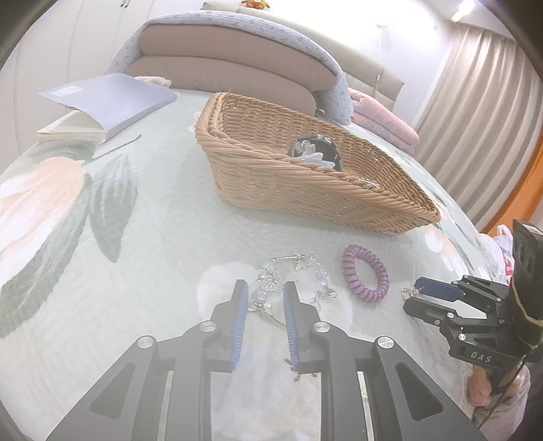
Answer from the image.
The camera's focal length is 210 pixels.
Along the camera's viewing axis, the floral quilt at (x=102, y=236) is 11.3 centimeters out.
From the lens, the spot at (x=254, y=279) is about 13.5 centimeters away.
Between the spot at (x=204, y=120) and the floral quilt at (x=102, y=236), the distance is 11.0 centimeters.
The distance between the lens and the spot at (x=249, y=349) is 10.2 centimeters.
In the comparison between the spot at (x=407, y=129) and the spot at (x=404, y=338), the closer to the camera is the spot at (x=404, y=338).
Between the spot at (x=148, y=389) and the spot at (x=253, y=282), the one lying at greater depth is the spot at (x=253, y=282).
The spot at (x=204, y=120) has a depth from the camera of 13.0 centimeters.
